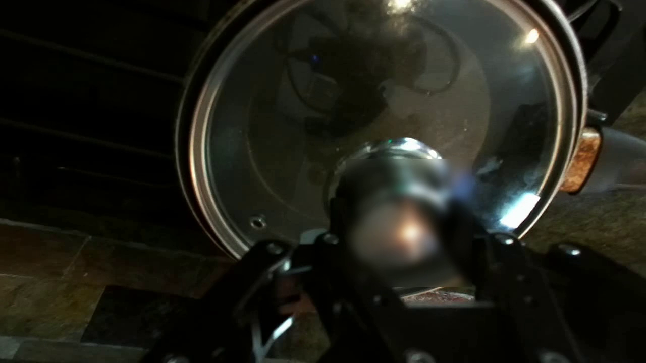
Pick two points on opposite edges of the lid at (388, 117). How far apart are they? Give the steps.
Real span ~ 17.4 cm
Endpoints: (191, 133), (575, 103)
Apparent span = sqrt((575 - 191)**2 + (133 - 103)**2) = 385 px
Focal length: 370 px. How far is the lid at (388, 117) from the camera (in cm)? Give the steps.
Distance from the camera = focal length * real span / apparent span = 370 * 17.4 / 385 = 16.7 cm
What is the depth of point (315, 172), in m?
0.19
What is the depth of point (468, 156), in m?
0.19
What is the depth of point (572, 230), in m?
0.37
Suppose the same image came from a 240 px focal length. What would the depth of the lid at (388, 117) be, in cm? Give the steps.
Distance from the camera = focal length * real span / apparent span = 240 * 17.4 / 385 = 10.8 cm
